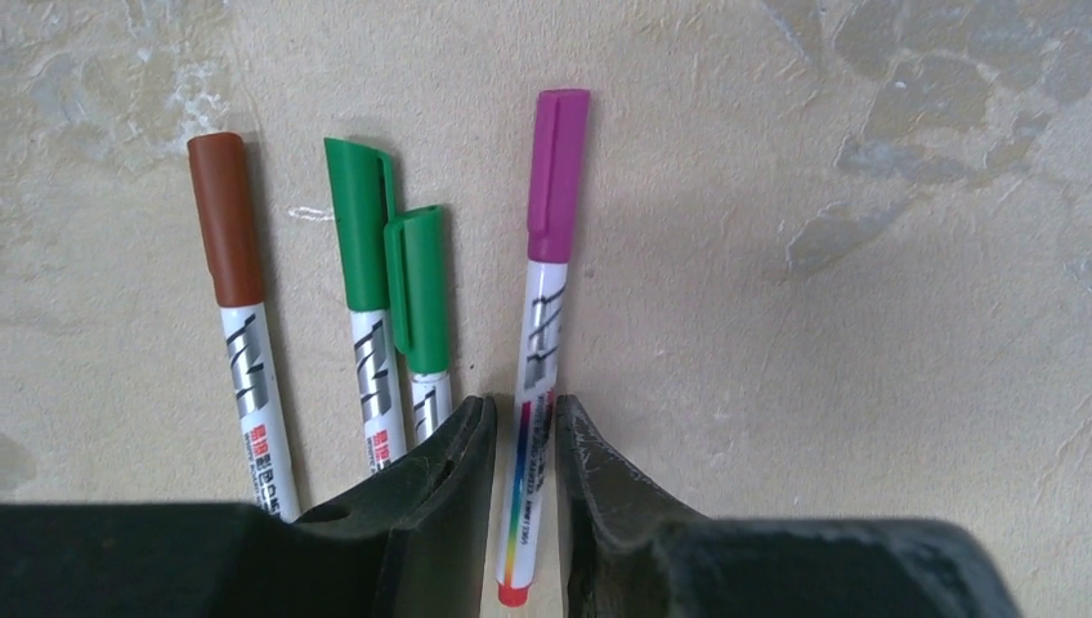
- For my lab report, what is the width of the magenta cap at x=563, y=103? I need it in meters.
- 0.011 m
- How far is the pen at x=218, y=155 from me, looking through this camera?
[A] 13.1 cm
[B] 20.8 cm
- [A] 13.1 cm
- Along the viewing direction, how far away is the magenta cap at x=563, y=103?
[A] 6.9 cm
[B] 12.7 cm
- [B] 12.7 cm
